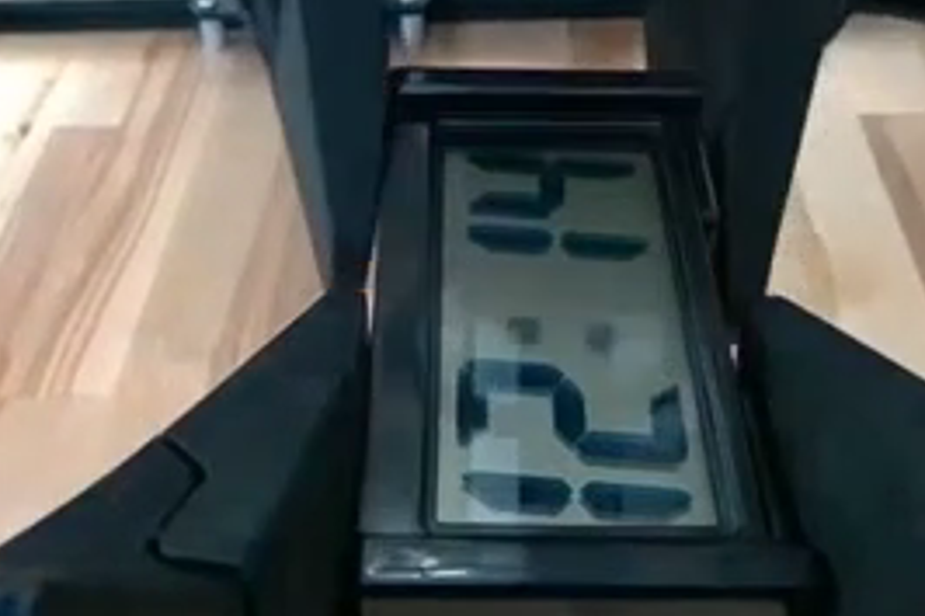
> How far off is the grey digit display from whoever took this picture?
92 mm.
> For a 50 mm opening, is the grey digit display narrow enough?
Yes.
